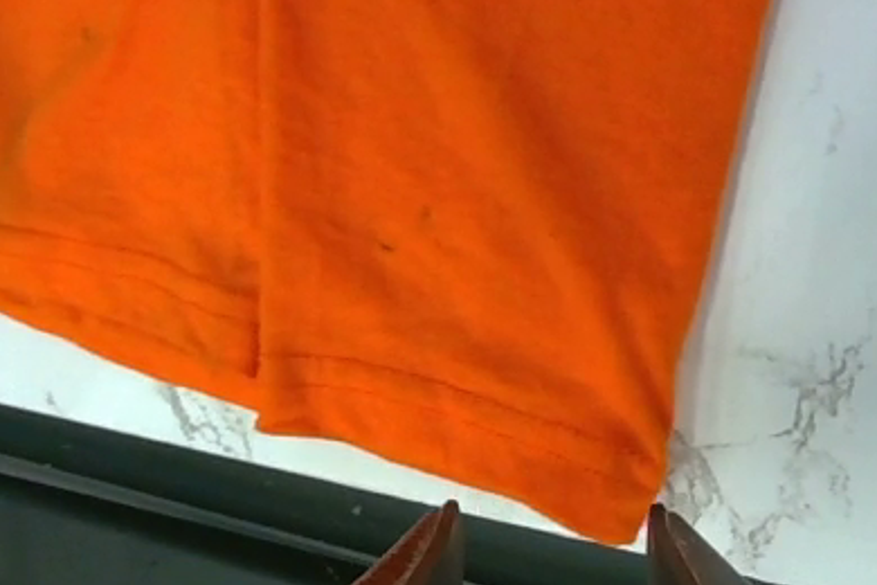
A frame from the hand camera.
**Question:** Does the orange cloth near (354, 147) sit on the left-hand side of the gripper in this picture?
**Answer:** yes

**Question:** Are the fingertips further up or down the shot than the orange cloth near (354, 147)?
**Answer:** down

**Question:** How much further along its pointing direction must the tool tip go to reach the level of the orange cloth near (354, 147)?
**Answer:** 0.086 metres

